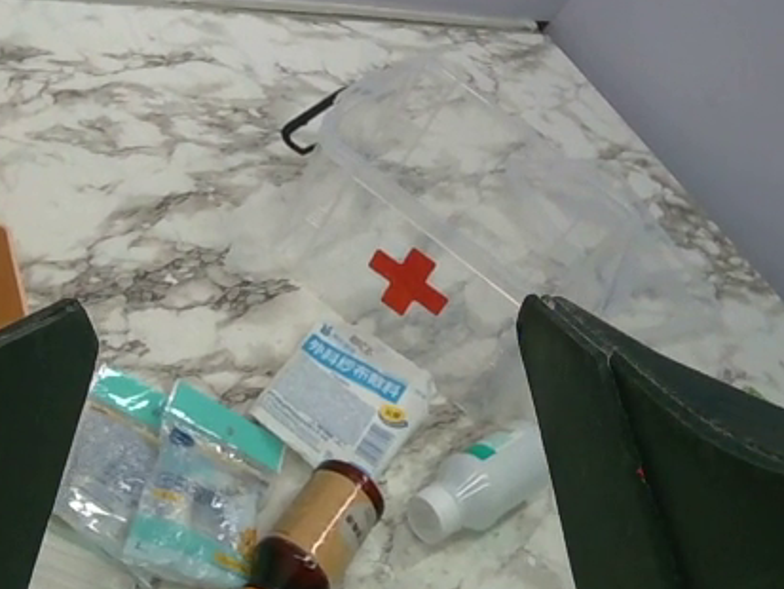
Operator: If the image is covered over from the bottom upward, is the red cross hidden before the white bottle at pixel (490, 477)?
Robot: no
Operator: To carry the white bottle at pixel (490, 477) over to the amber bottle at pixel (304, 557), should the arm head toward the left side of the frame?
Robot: yes
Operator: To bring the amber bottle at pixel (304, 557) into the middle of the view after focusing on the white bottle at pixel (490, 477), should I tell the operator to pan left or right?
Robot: left
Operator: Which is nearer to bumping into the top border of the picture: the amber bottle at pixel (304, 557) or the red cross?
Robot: the red cross
